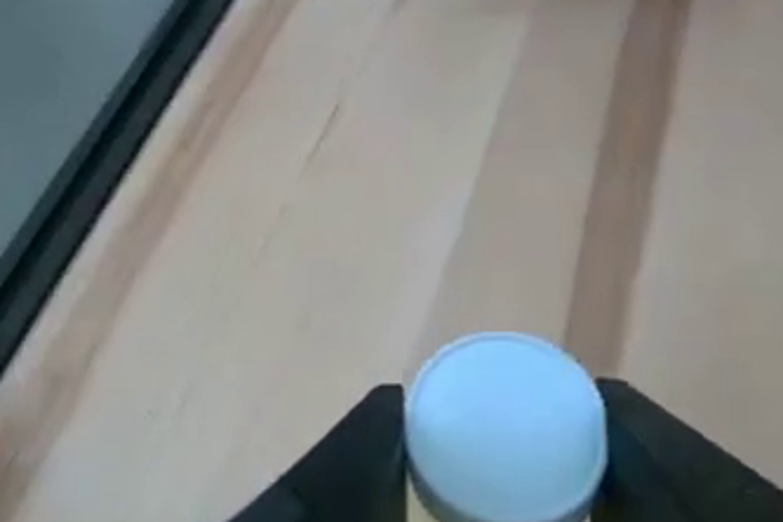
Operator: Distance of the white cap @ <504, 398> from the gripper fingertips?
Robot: 1.4 cm.
